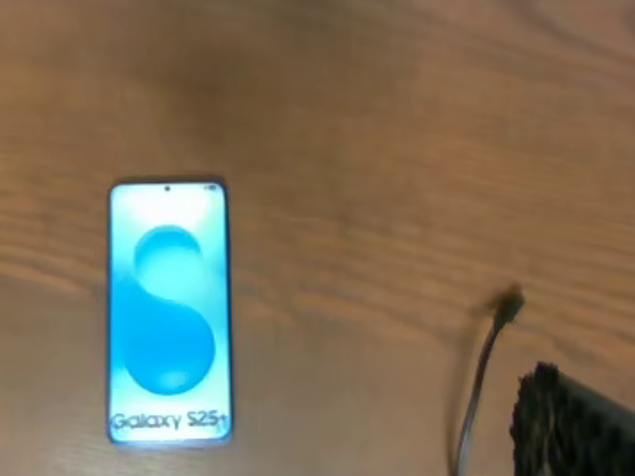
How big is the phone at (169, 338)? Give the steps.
Actual size ≈ 15.9 cm
Edge pixels: (169, 180), (169, 444)
Apparent size = 444 - 180 = 264 px
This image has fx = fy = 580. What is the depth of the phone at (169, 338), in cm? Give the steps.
Depth = focal length × actual size / apparent size = 580 × 15.9 / 264 = 34.9 cm
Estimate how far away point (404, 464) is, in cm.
35.5
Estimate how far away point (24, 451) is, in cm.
34.4
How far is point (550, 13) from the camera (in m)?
0.413
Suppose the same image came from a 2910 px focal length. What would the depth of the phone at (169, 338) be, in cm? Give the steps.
Depth = focal length × actual size / apparent size = 2910 × 15.9 / 264 = 175.3 cm
